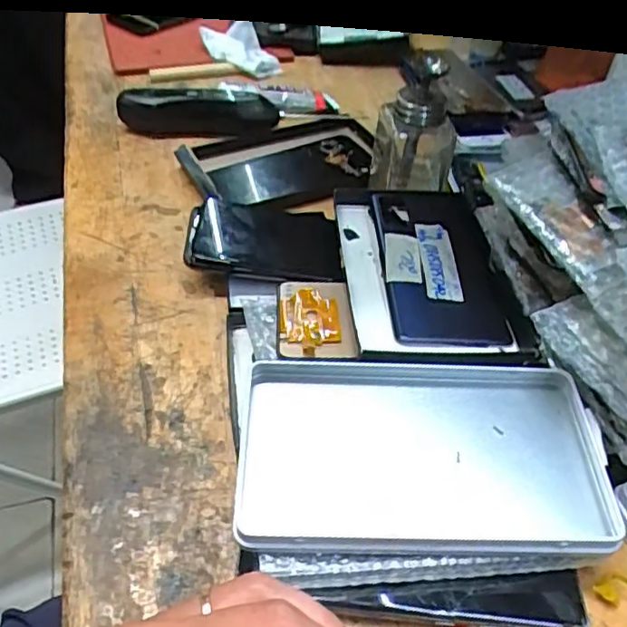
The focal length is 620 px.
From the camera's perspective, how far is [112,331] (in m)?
0.412

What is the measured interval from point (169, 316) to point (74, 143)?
23.9 cm

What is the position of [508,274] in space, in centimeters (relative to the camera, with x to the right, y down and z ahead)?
(12.2, -2.5, 39.0)

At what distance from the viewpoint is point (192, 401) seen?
1.233 ft

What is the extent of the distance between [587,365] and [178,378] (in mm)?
233

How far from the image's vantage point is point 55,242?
2.861 feet

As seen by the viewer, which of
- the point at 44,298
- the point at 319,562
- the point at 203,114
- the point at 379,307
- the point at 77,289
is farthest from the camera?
the point at 44,298

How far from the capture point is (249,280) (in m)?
0.436

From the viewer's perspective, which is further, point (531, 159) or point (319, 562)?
point (531, 159)

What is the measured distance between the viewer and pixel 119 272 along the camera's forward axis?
0.449 meters

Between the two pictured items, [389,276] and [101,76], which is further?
[101,76]

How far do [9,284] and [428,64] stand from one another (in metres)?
0.648

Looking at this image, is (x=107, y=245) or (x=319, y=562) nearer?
(x=319, y=562)

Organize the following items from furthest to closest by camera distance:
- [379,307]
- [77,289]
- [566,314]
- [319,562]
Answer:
1. [77,289]
2. [379,307]
3. [566,314]
4. [319,562]

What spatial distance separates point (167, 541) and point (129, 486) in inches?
1.51

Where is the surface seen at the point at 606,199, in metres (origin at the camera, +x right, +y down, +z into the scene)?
(0.142, -0.055, 0.302)

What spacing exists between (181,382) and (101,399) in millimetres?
48

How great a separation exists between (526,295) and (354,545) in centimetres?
18.8

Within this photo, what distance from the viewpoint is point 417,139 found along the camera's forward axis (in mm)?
446

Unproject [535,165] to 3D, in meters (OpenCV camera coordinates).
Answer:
(0.121, -0.081, 0.339)

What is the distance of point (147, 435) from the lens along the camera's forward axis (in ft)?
1.176

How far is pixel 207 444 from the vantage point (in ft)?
1.172

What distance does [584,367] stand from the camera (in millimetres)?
305
